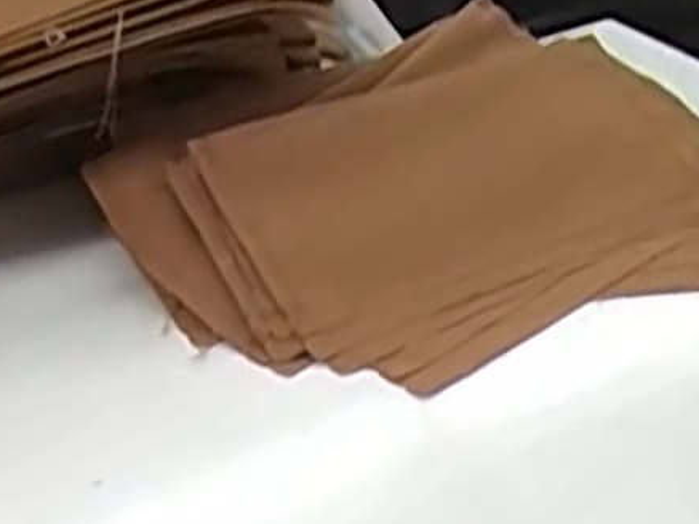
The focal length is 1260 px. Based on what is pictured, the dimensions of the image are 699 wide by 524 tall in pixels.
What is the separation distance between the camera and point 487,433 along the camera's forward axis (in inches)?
19.38

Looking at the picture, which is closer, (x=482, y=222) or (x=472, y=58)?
(x=482, y=222)

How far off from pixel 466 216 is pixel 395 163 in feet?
0.13

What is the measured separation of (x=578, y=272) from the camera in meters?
0.52

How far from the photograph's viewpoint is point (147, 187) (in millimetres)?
537

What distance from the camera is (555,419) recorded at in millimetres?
496

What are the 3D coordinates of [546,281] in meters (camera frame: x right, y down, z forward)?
(0.080, 0.008, 0.513)

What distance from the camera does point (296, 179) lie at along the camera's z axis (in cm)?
53.3

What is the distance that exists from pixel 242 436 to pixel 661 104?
261 mm

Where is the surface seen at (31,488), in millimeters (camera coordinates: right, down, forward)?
(-120, 85, 474)

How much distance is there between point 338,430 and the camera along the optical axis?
481mm

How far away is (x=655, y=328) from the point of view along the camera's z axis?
50.8cm

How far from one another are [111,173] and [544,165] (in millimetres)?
189

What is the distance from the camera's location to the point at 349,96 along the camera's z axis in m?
0.58

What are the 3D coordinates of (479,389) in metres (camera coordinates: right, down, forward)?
(0.050, 0.049, 0.489)

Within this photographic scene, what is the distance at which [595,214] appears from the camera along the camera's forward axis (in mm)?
539

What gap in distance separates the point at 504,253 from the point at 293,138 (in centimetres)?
10.6

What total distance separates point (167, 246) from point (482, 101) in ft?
0.53

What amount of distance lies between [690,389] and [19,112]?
11.79 inches

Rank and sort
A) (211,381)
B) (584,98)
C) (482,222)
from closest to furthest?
(211,381), (482,222), (584,98)

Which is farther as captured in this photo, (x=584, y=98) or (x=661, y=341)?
(x=584, y=98)

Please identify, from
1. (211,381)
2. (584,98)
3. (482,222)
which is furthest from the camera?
(584,98)
